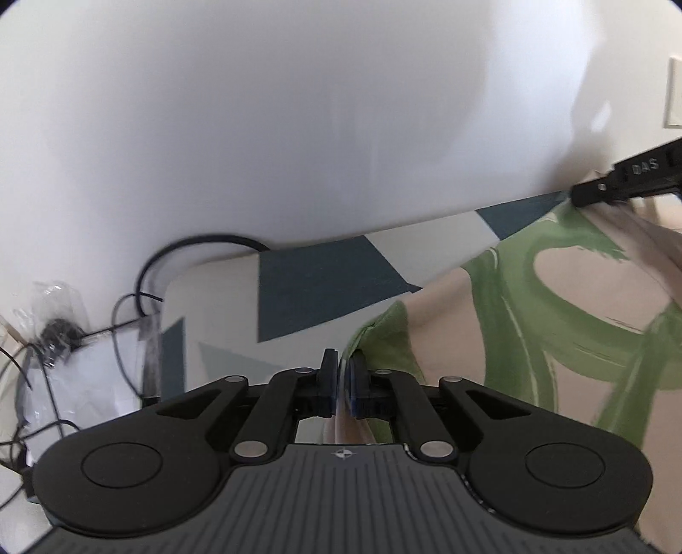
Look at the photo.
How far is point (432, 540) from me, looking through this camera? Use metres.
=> Maybe 0.038 m.
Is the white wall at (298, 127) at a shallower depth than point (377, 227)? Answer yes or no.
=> yes
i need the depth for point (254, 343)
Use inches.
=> That's 7.5 in.
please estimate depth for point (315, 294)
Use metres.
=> Roughly 0.208 m.
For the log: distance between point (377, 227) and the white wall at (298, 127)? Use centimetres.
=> ~10.5 cm
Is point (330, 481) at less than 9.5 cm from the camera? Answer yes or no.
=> yes
